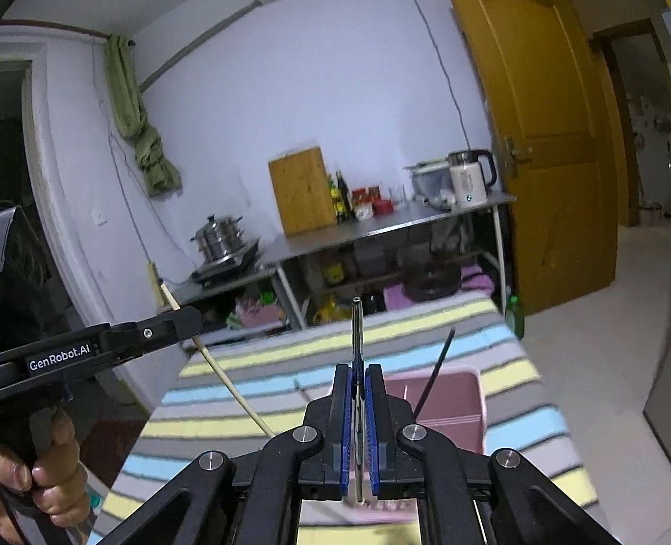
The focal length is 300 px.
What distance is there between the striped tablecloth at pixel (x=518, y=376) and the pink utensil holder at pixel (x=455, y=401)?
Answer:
0.18 m
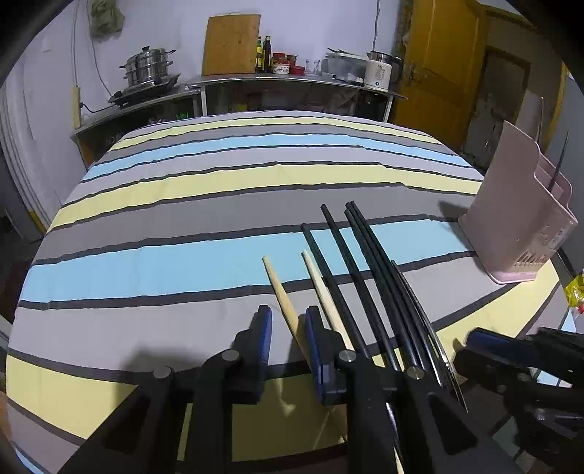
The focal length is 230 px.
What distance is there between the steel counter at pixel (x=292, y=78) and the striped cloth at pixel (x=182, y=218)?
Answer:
1.03 m
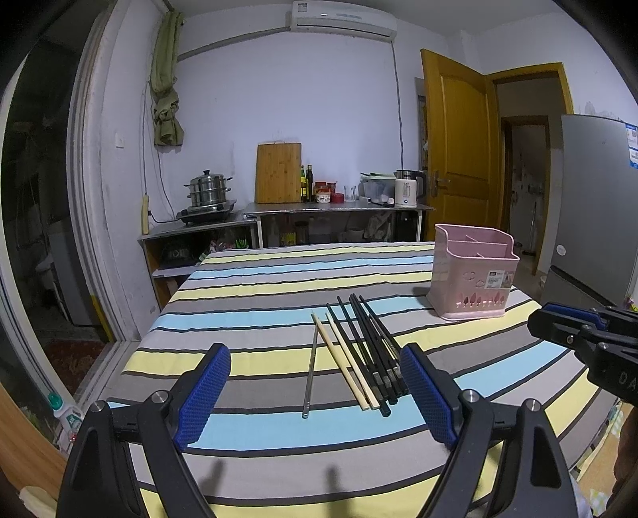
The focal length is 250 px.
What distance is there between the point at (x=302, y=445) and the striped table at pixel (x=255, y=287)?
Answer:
0.35 m
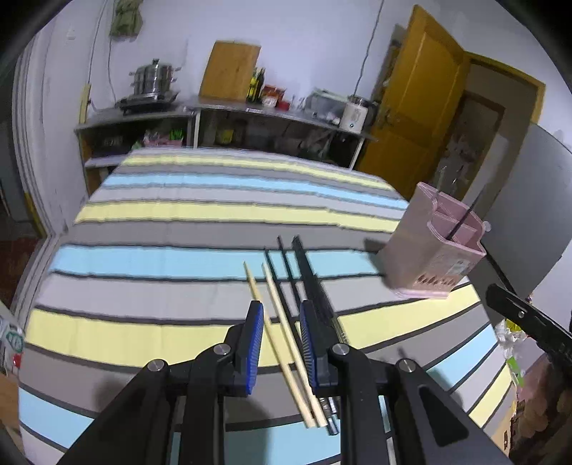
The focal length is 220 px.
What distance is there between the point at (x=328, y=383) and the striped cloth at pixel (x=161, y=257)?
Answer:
0.24 m
